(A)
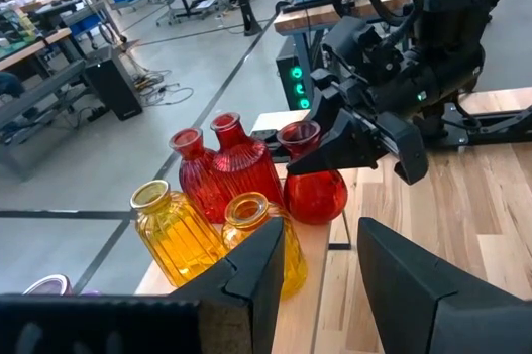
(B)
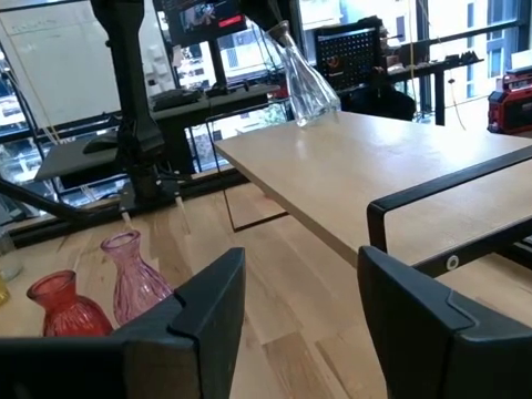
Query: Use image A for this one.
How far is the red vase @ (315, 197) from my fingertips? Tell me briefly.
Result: Close to 21.8 cm.
